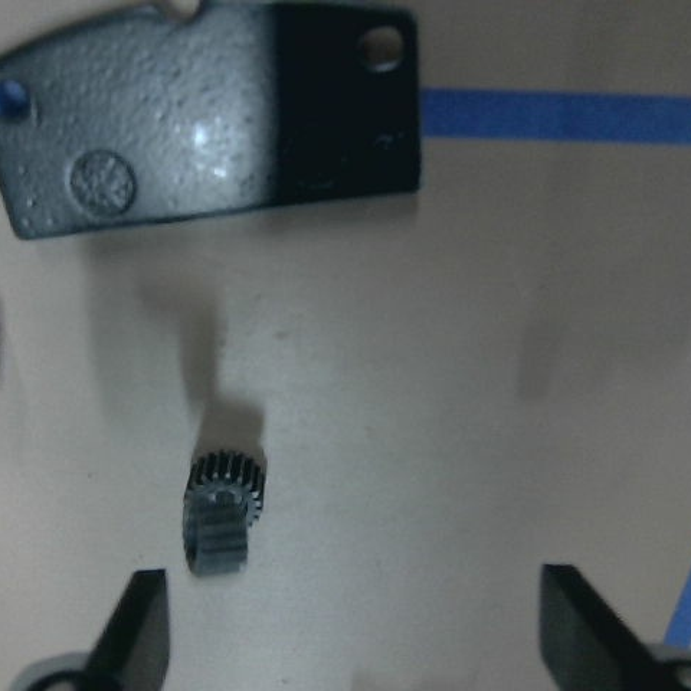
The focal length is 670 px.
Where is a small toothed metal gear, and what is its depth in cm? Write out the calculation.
Pixel: (223, 497)
Endpoints: (219, 571), (226, 451)
Span in pixels = √((226 − 219)² + (571 − 451)²) = 120 px
True span ≈ 3.1 cm
Depth = focal length × true span ÷ span in pixels = 670 × 3.1 ÷ 120 = 17.3 cm
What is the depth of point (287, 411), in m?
0.178
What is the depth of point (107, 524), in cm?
19.6
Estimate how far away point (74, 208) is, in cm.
14.2
